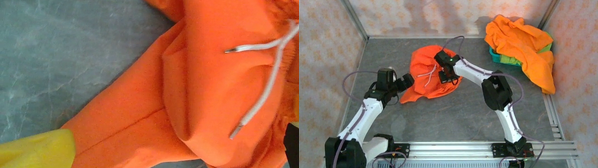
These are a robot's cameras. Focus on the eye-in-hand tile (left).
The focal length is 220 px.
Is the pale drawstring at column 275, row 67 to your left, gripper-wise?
nope
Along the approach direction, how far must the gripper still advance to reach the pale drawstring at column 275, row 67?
approx. 12.3 centimeters
